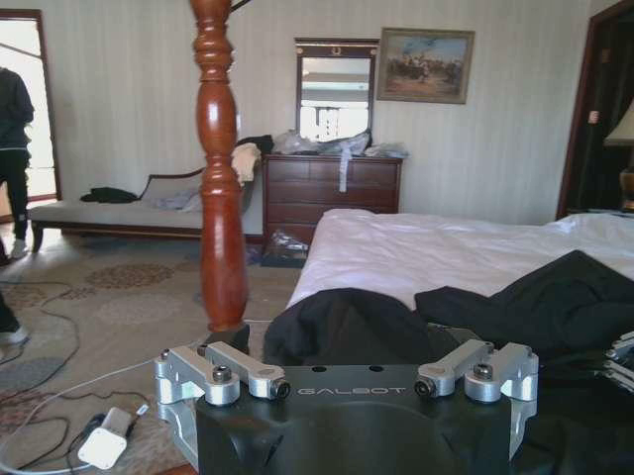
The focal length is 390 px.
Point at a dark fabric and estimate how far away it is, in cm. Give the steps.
Position in the image: (14, 160)
Edges: (14, 150), (14, 234)
Span in pixels = 234 - 150 = 84 px
Physical span: about 68.5 cm
Depth = focal length * physical span / span in pixels = 390 * 68.5 / 84 = 318.0 cm
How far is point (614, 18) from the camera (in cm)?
312.5
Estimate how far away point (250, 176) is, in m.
3.050
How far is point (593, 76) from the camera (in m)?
3.374
